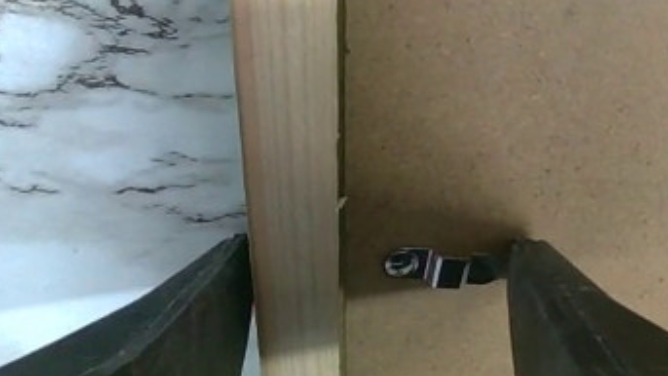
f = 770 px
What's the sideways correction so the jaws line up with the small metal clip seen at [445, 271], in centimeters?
Right 1.2 cm
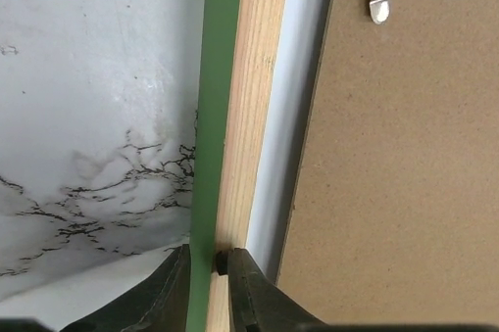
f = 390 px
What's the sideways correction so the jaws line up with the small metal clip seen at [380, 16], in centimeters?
Right 6.5 cm
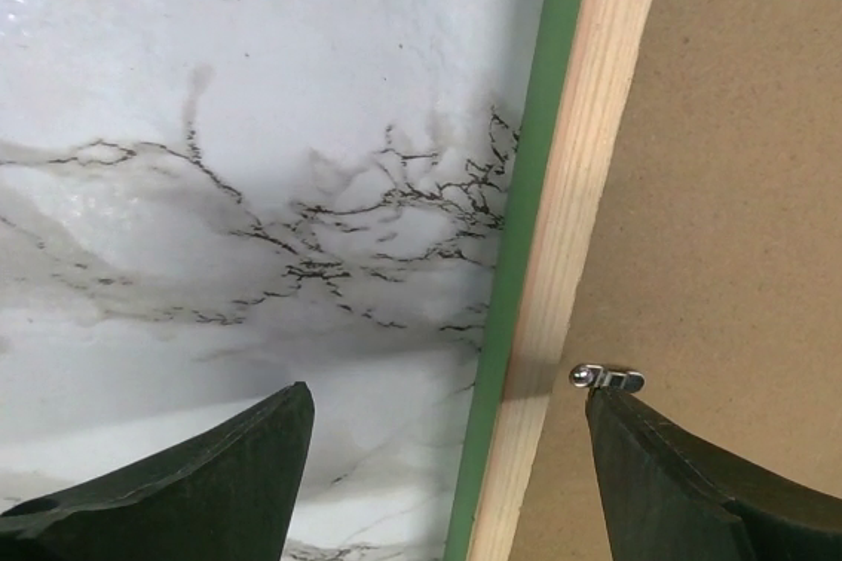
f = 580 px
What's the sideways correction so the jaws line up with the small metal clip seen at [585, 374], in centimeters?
Right 3.9 cm
